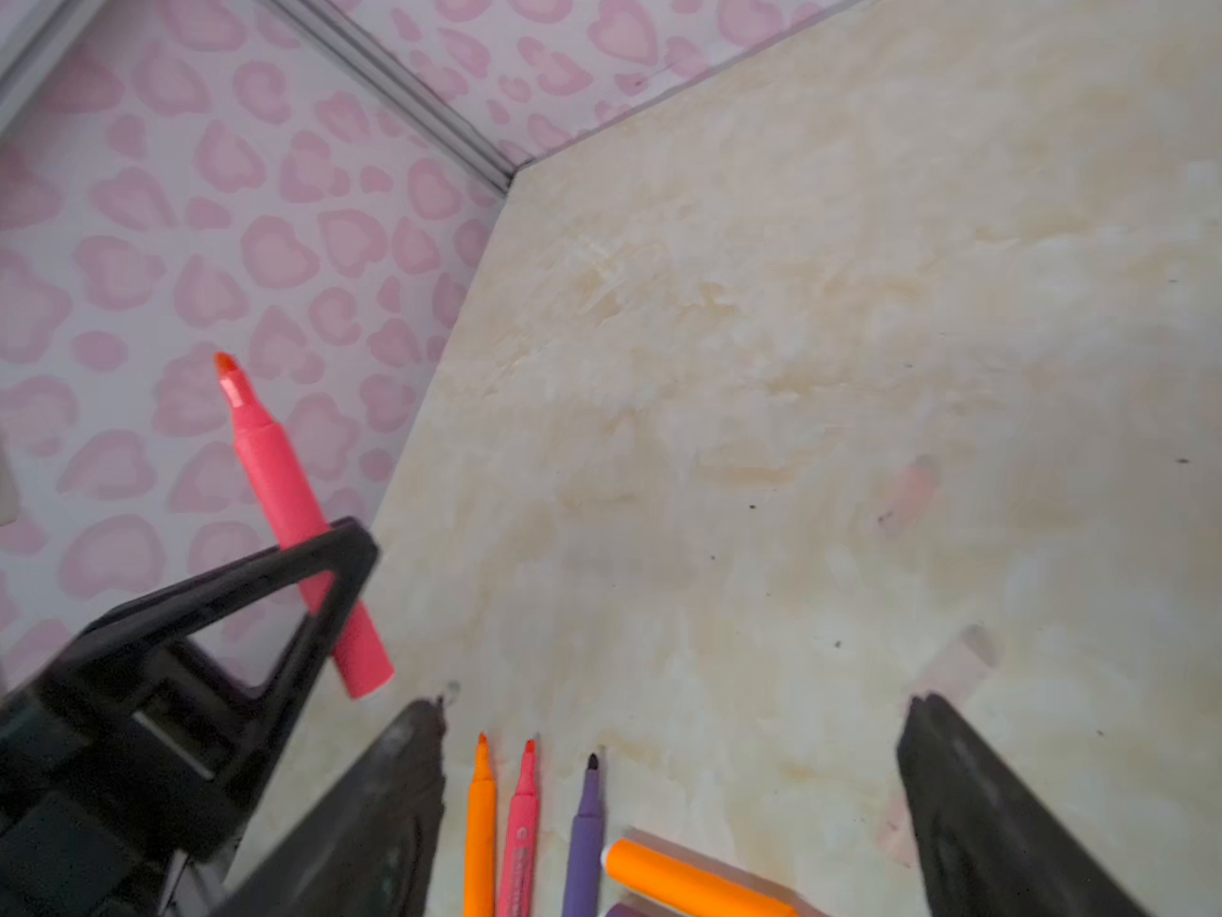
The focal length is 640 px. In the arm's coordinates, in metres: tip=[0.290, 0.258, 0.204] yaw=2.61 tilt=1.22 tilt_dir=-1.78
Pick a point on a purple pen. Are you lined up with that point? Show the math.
Purple pen: at (588, 824)
Where the gripper would land if lowered vertically: (1040, 808)
Error right in the picture ≈ -0.205 m
Error up in the picture ≈ 0.003 m
Picture right, in the arm's axes = (cos(yaw), sin(yaw)) = (cos(2.61), sin(2.61)) = (-0.862, 0.507)
Picture up, in the arm's axes = (-sin(yaw), cos(yaw)) = (-0.507, -0.862)
Move = error right × picture right + error up × picture up = -0.205 × (-0.862, 0.507) + 0.003 × (-0.507, -0.862) = (0.175, -0.107) m
New position = tip + move = (0.290, 0.258) + (0.175, -0.107) = (0.465, 0.151) m
Length of the move = √(0.175² + (-0.107)²) = 0.205 m
Lined up (within 0.02 m)? 0.205 ≥ 0.02, so no
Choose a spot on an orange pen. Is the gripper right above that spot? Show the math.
Orange pen: at (720, 903)
Where the gripper would land if lowered vertically: (1040, 808)
Error right in the picture ≈ -0.127 m
Error up in the picture ≈ -0.025 m
Picture right, in the arm's axes = (cos(yaw), sin(yaw)) = (cos(2.61), sin(2.61)) = (-0.862, 0.507)
Picture up, in the arm's axes = (-sin(yaw), cos(yaw)) = (-0.507, -0.862)
Move = error right × picture right + error up × picture up = -0.127 × (-0.862, 0.507) + (-0.025) × (-0.507, -0.862) = (0.122, -0.043) m
New position = tip + move = (0.290, 0.258) + (0.122, -0.043) = (0.412, 0.215) m
Length of the move = √(0.122² + (-0.043)²) = 0.129 m
Lined up (within 0.02 m)? 0.129 ≥ 0.02, so no
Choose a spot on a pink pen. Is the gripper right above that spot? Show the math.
Pink pen: at (525, 808)
Where the gripper would land if lowered vertically: (1040, 808)
Error right in the picture ≈ -0.256 m
Error up in the picture ≈ 0.012 m
Picture right, in the arm's axes = (cos(yaw), sin(yaw)) = (cos(2.61), sin(2.61)) = (-0.862, 0.507)
Picture up, in the arm's axes = (-sin(yaw), cos(yaw)) = (-0.507, -0.862)
Move = error right × picture right + error up × picture up = -0.256 × (-0.862, 0.507) + 0.012 × (-0.507, -0.862) = (0.215, -0.140) m
New position = tip + move = (0.290, 0.258) + (0.215, -0.140) = (0.505, 0.118) m
Length of the move = √(0.215² + (-0.140)²) = 0.257 m
Lined up (within 0.02 m)? 0.257 ≥ 0.02, so no
